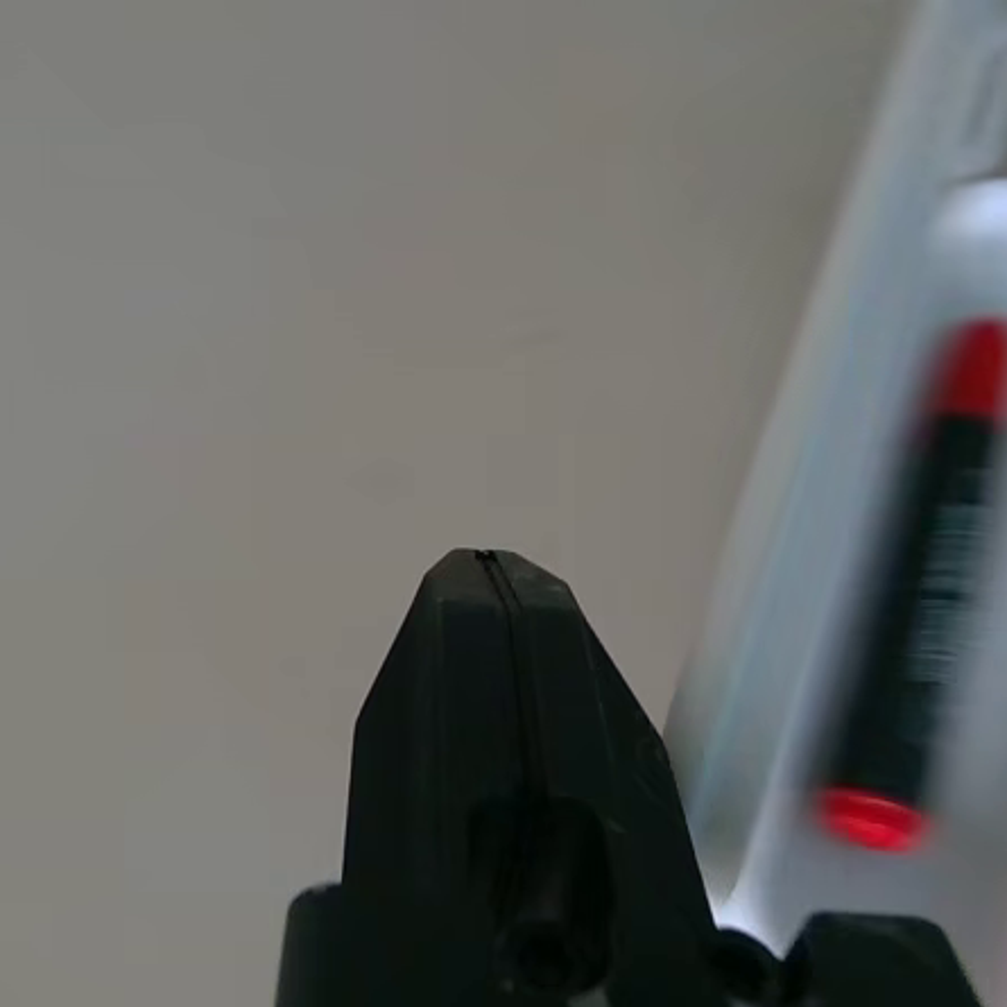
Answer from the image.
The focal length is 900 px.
**How wide must the gripper open to fit around the marker?**
1.9 centimetres

**please estimate depth for the marker**
16.6 centimetres

